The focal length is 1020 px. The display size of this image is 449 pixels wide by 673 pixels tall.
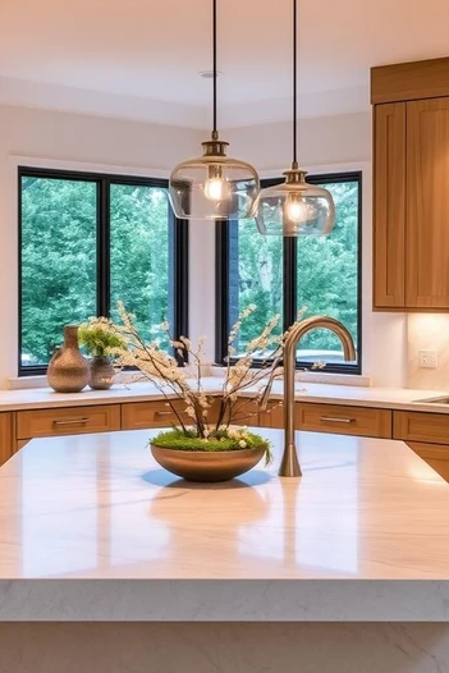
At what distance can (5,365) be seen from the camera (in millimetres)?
5698

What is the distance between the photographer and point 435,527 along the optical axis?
7.45 ft

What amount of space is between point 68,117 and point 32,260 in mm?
862

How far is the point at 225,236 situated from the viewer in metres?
6.65

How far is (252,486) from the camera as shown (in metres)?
2.76

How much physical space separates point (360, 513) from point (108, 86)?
13.1ft

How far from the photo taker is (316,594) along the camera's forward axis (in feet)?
6.13

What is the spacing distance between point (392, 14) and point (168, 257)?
2.61 meters

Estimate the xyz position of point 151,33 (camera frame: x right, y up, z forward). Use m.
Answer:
(-0.33, 1.37, 4.66)

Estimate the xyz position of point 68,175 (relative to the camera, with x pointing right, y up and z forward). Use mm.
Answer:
(-921, 946, 6023)

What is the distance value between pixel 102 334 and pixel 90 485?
2.84 m

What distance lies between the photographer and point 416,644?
227cm

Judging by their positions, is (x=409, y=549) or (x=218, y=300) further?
(x=218, y=300)

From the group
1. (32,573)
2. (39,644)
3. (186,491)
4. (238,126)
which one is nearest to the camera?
(32,573)

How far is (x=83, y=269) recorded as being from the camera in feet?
20.1

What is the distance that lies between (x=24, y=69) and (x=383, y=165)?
1.96 meters

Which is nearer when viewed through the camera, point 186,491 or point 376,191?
point 186,491

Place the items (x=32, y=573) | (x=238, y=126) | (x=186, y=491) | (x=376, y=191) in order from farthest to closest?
(x=238, y=126) → (x=376, y=191) → (x=186, y=491) → (x=32, y=573)

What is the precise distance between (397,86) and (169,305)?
210 centimetres

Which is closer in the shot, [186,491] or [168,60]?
[186,491]

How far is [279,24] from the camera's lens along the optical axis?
14.9 ft

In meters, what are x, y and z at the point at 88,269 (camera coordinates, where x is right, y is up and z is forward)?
(-0.82, 0.40, 6.15)

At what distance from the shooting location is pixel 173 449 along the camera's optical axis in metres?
2.74
